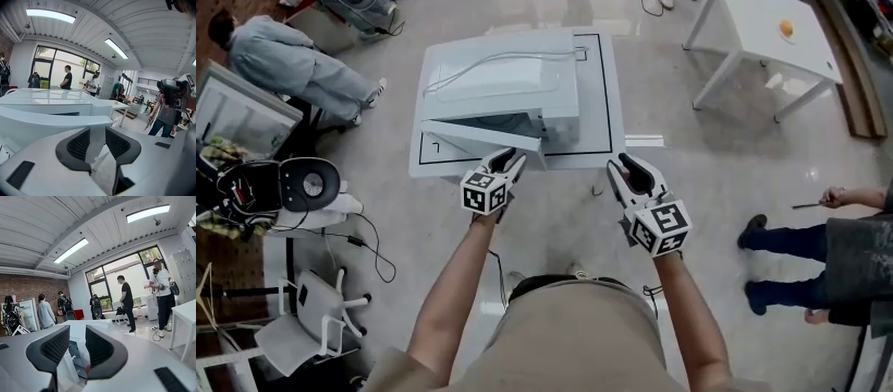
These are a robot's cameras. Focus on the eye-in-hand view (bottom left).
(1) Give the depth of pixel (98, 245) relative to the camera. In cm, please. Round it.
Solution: 232
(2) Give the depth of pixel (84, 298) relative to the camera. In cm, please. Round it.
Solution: 360
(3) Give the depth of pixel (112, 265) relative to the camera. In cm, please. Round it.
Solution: 327
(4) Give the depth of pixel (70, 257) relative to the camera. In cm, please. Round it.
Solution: 247
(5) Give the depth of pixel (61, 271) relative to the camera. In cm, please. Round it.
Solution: 335
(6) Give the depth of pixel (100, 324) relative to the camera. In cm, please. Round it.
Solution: 47
